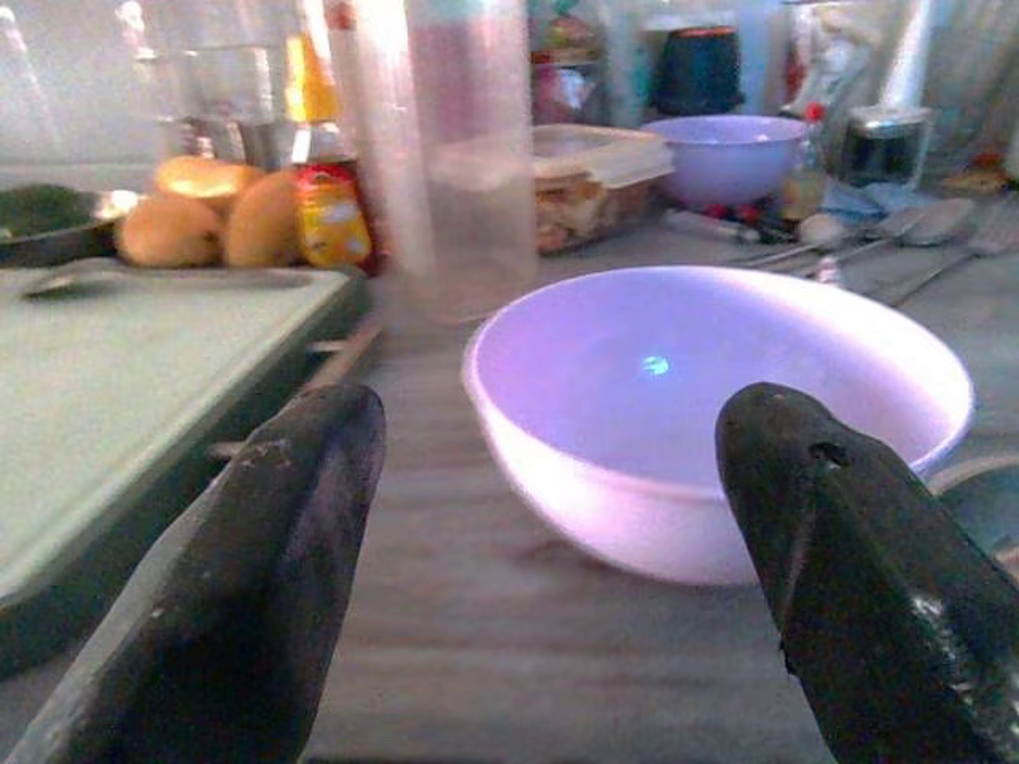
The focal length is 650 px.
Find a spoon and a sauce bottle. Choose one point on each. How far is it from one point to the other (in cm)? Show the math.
Spoon: at (80, 277), depth ≈ 41.3 cm
Sauce bottle: at (335, 222), depth ≈ 43.7 cm
Difference across the image ≈ 16.4 cm
Depth difference = 43.7 - 41.3 = 2.4 cm
Total distance = √(difference across the image² + depth difference²) = √(16.4² + 2.4²) = 16.6 cm
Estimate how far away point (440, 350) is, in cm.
35.4
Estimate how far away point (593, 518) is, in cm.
16.9
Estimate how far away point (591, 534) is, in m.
0.18
